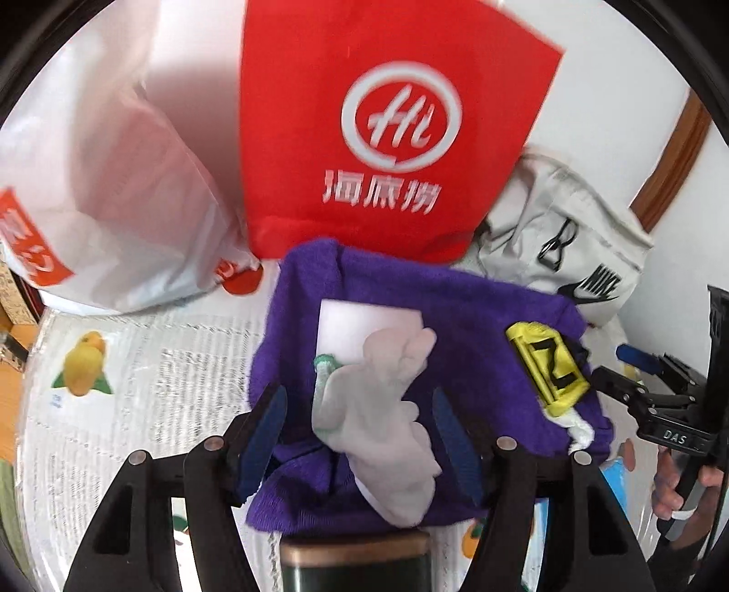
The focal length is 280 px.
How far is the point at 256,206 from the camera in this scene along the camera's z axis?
8.41 inches

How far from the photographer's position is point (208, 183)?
0.606 ft

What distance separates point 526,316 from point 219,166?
366 millimetres

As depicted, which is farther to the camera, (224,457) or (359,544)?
(359,544)

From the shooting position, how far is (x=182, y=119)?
18.7 cm

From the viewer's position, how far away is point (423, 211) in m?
0.23

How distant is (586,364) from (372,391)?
27.0 cm

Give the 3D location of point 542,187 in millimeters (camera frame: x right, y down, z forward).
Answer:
(188, -133, 220)

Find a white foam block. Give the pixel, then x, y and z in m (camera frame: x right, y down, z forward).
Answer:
[351, 328], at (-0.006, 0.009, 0.201)

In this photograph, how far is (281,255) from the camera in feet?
0.86

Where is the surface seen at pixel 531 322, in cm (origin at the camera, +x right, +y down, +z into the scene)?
(20.2, 0.7, 28.6)

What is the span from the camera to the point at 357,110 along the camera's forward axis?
150 mm

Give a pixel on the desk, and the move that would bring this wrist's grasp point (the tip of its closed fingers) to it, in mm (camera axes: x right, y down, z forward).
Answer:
(137,364), offset (-186, 6, 47)

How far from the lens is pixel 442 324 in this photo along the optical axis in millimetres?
259

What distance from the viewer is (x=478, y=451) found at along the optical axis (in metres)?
0.07

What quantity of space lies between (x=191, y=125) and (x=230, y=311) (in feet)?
0.66

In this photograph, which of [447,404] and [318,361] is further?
[318,361]

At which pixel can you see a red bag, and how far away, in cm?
(392,137), 17.0 cm

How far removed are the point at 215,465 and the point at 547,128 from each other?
0.47 metres

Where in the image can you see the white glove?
(387, 410)

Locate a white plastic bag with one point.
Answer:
(128, 205)

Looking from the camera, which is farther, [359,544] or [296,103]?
[296,103]
